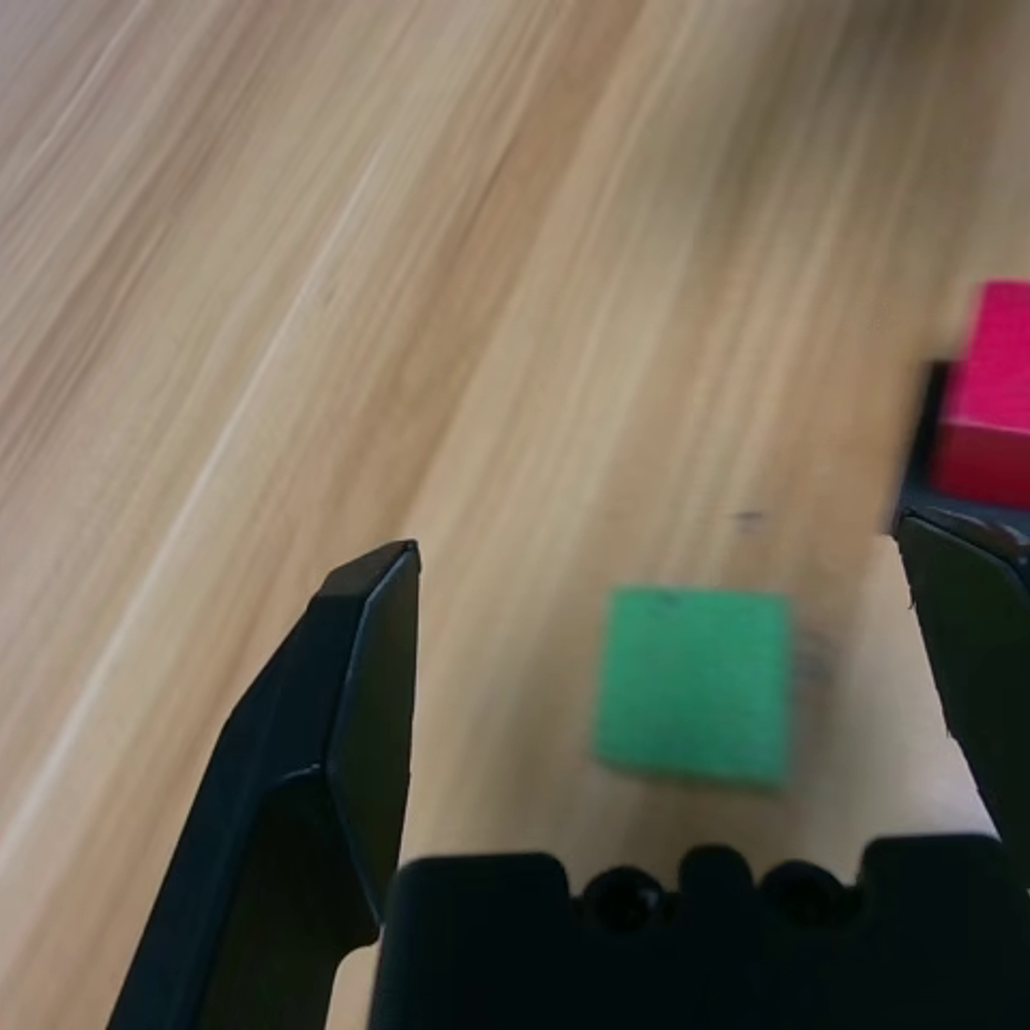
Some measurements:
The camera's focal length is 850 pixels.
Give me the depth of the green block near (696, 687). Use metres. 0.224m
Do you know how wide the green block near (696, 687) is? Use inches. 2.1in
